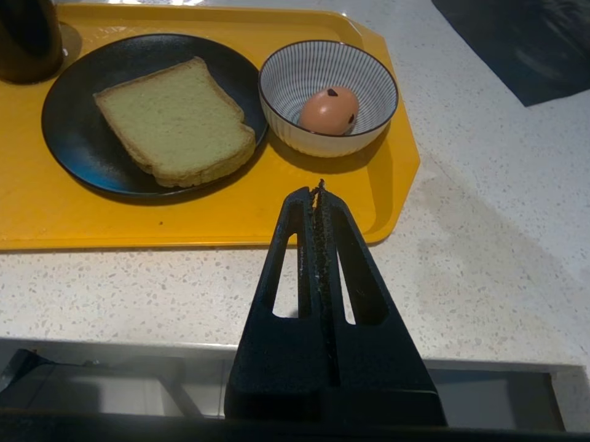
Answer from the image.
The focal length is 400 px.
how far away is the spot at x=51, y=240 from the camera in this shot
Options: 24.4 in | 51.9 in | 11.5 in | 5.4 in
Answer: 11.5 in
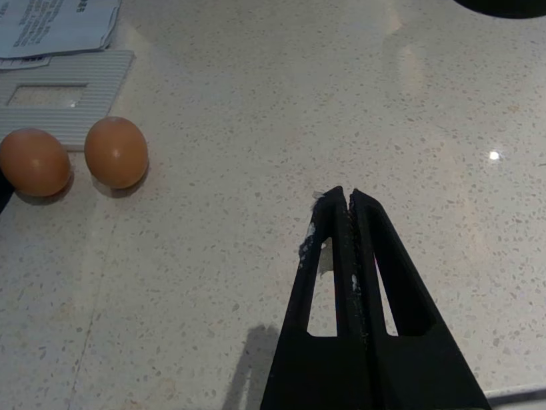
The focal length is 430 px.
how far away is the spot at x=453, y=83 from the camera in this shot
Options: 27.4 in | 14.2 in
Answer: 14.2 in
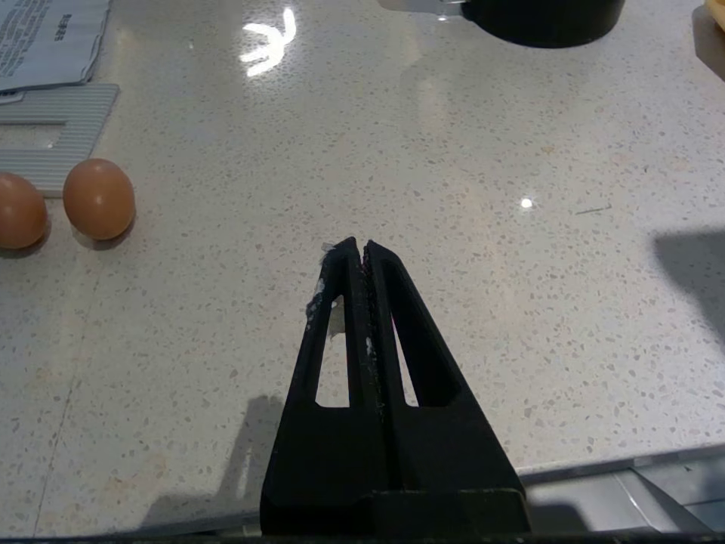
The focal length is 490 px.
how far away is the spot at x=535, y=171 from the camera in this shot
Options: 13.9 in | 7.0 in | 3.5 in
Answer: 13.9 in
